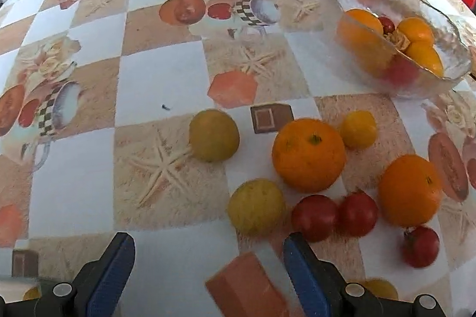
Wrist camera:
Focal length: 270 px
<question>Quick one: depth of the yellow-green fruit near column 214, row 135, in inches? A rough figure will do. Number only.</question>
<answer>5</answer>
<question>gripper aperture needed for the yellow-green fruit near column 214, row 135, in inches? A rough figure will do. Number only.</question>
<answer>1</answer>
